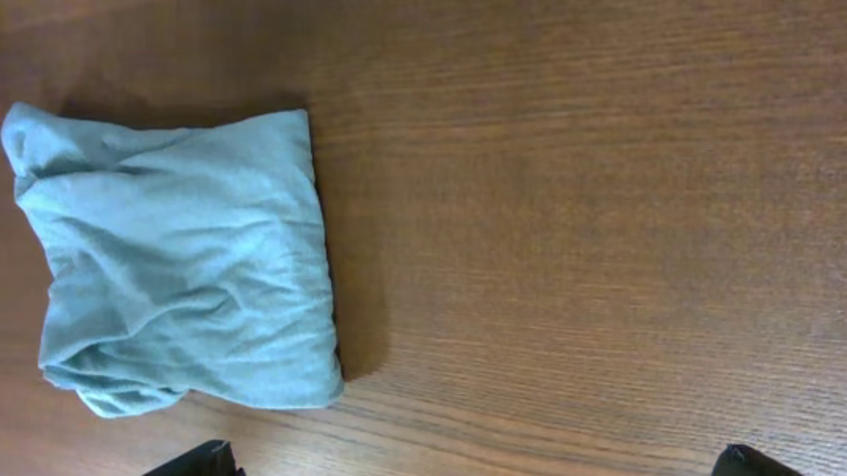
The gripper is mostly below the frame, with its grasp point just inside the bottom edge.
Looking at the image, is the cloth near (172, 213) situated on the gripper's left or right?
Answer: left
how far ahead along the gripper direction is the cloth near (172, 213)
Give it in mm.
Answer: around 205 mm
